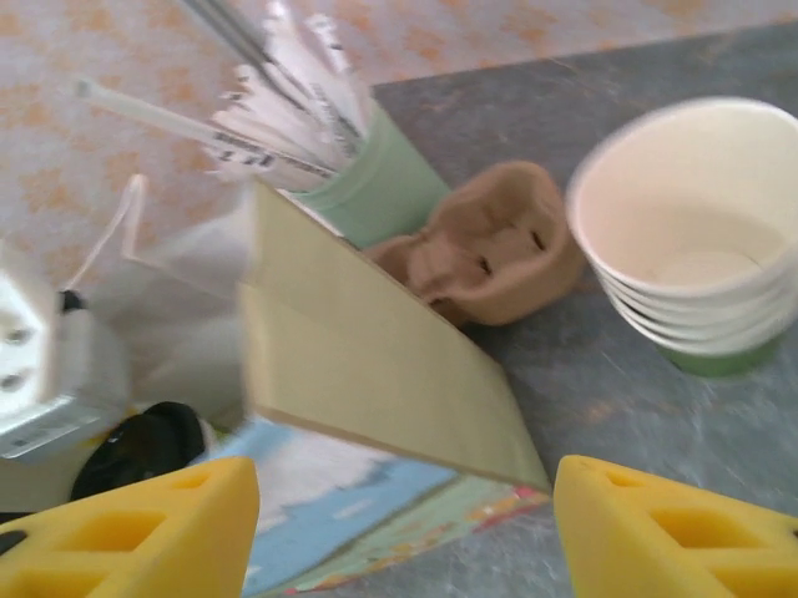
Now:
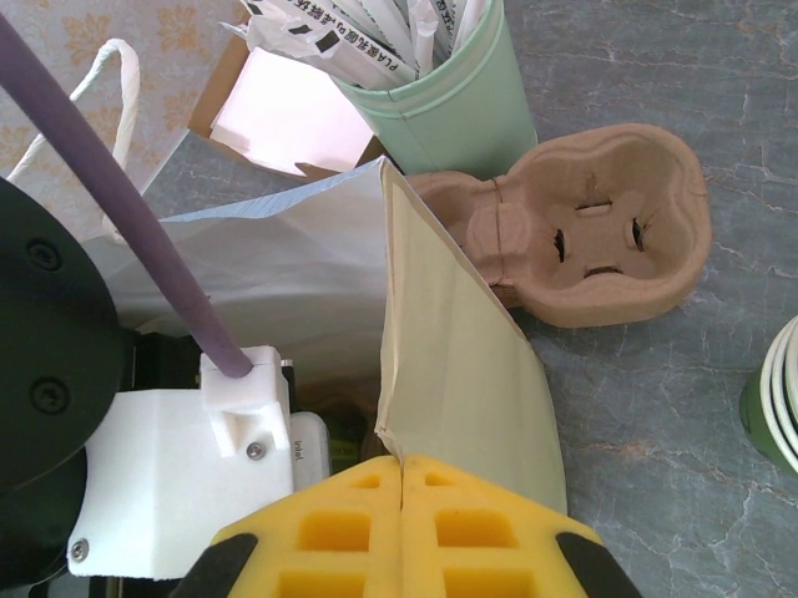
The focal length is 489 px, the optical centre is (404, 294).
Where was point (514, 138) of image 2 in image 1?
[435, 206]
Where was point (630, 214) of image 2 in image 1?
[529, 229]
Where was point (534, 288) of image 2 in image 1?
[461, 293]
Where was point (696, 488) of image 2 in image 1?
[654, 425]
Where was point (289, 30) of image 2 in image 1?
[244, 163]
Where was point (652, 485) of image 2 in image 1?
[619, 435]
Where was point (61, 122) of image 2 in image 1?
moved
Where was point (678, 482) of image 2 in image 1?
[639, 425]
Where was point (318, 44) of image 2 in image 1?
[261, 163]
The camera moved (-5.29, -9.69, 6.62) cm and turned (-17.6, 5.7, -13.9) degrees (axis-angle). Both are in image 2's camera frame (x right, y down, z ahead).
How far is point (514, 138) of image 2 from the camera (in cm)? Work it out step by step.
Match in image 1: (435, 206)
Lens distortion: small
Corrected for the turn = (435, 206) rotated by (17.6, -5.7, 13.9) degrees = (429, 44)
Parallax in y = 44 - 138 = -94 px
Pixels from centre = 44 - 294 = -250 px
Depth = (focal length · move down - pixels from centre · move ahead) / parallax = (489 · (-9.69) - (-250) · 6.62) / (-94) = (-4738.41 - (-1655)) / (-94) = -3083.41 / (-94) = 32.8 cm
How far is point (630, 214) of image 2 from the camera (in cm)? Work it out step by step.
Match in image 1: (529, 229)
Lens distortion: small
Corrected for the turn = (529, 229) rotated by (17.6, -5.7, 13.9) degrees = (518, 99)
Parallax in y = 99 - 214 = -115 px
Pixels from centre = 99 - 294 = -195 px
Depth = (focal length · move down - pixels from centre · move ahead) / parallax = (489 · (-9.69) - (-195) · 6.62) / (-115) = (-4738.41 - (-1290.9)) / (-115) = -3447.51 / (-115) = 30.0 cm
